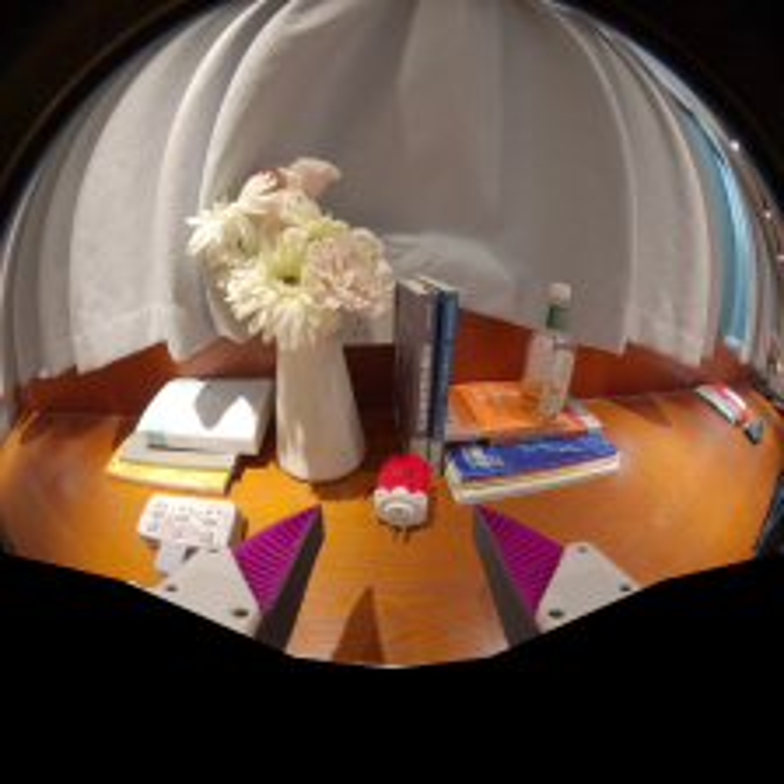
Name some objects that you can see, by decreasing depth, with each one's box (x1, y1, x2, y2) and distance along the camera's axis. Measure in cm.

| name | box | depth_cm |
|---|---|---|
| orange book | [444, 382, 602, 441] | 45.3 |
| white book | [136, 378, 273, 455] | 40.2 |
| blue book | [448, 434, 620, 480] | 39.1 |
| clear glass bottle | [522, 284, 574, 420] | 38.2 |
| white book | [444, 455, 620, 504] | 37.3 |
| white vase | [276, 336, 368, 483] | 36.8 |
| dark gray book | [119, 430, 238, 469] | 36.8 |
| yellow book | [105, 452, 234, 494] | 34.3 |
| dark gray book | [396, 280, 438, 458] | 31.5 |
| blue book | [416, 273, 458, 472] | 29.5 |
| pink flower | [284, 158, 340, 200] | 27.7 |
| white flower | [280, 192, 350, 242] | 26.1 |
| white power strip | [136, 494, 242, 574] | 25.5 |
| white flower | [301, 231, 396, 318] | 24.5 |
| white flower | [238, 172, 280, 214] | 23.5 |
| white flower | [224, 231, 340, 350] | 23.0 |
| white flower | [186, 200, 259, 262] | 22.5 |

